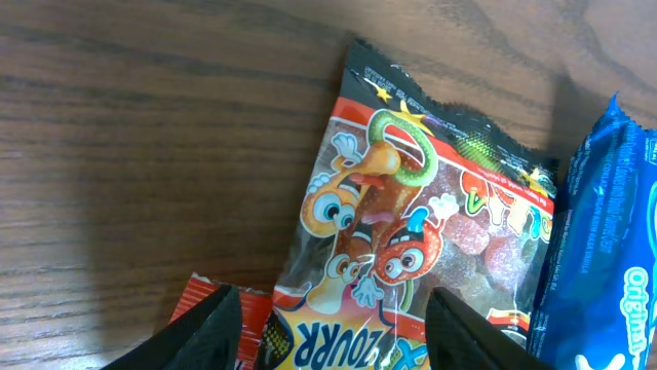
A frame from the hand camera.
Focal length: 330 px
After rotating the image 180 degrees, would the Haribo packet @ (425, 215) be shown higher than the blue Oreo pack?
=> No.
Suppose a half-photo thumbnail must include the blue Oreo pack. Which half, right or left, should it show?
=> Right.
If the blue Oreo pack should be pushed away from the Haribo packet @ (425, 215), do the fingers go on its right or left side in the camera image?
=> Left.
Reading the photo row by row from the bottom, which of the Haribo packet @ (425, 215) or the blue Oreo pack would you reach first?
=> The blue Oreo pack.
